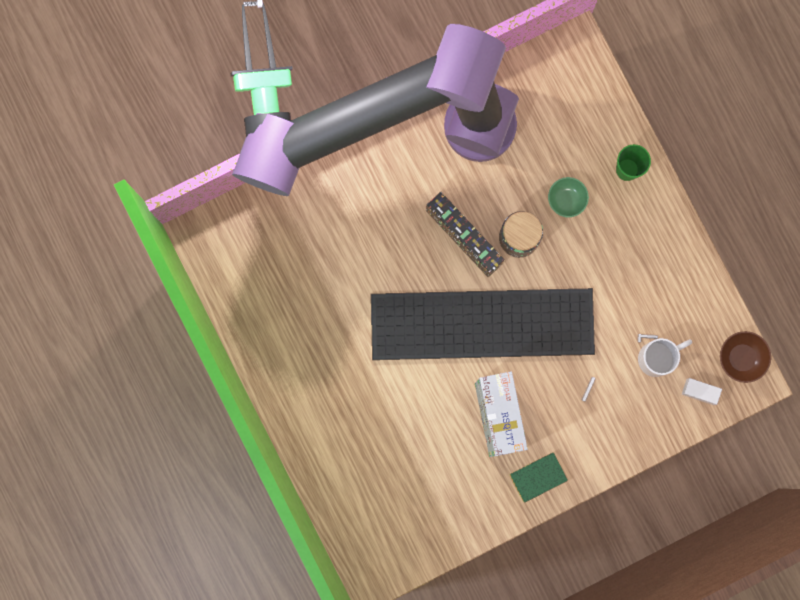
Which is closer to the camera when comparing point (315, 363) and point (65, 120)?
point (315, 363)

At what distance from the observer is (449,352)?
3.62 metres

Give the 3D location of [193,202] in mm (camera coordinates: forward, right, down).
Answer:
(3605, -399, -188)

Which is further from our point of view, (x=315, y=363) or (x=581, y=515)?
(x=581, y=515)

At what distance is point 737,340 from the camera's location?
3.63 metres

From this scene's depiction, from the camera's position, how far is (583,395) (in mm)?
3628

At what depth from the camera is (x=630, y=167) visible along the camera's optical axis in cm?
367.0

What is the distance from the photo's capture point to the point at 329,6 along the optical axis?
4.40 metres

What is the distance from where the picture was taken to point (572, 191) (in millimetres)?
3666

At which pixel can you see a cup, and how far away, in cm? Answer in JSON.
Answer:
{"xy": [632, 162], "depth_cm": 367.1}

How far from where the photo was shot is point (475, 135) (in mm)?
3529

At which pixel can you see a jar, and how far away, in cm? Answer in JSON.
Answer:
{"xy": [520, 234], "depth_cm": 354.7}

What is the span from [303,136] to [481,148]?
446mm

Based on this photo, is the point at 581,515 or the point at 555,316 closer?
the point at 555,316

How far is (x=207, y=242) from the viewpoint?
3.66 meters

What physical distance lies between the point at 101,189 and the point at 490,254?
118.9cm

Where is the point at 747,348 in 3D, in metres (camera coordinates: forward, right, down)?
(3.638, 0.678, 0.095)

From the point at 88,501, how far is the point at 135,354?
0.35m

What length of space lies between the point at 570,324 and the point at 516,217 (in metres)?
0.25
